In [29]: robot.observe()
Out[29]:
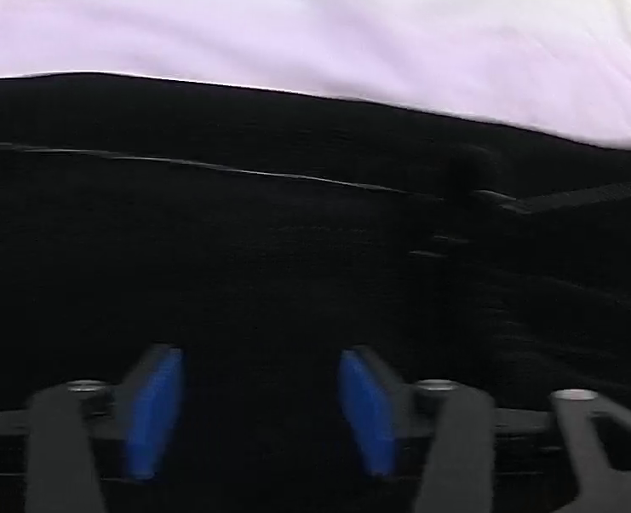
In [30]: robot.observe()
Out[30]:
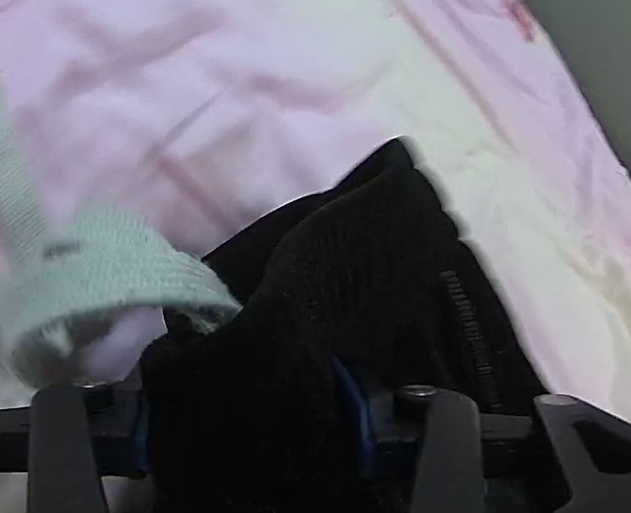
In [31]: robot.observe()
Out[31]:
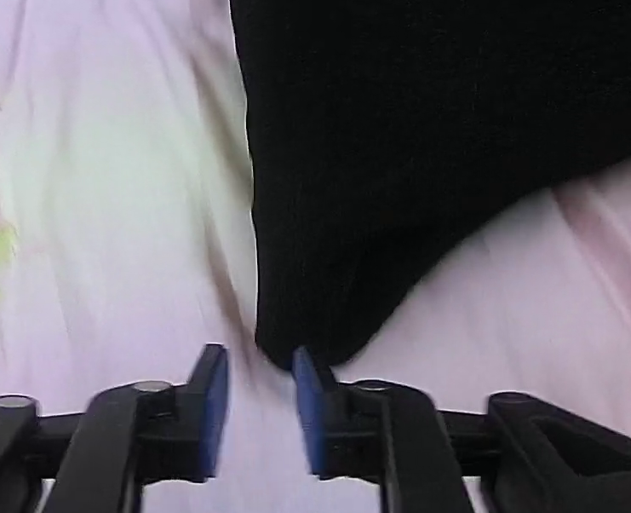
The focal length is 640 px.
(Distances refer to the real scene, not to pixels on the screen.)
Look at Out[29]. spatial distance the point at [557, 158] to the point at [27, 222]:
280 mm
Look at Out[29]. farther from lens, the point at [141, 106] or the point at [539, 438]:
The point at [141, 106]
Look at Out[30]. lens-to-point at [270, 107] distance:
293 mm
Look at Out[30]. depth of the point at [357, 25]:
429 mm
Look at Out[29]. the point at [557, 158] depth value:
344 mm
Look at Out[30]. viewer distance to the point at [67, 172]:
183 mm
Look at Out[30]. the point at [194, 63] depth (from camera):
258 mm
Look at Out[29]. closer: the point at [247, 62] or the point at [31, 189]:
The point at [31, 189]
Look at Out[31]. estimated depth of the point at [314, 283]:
212 mm
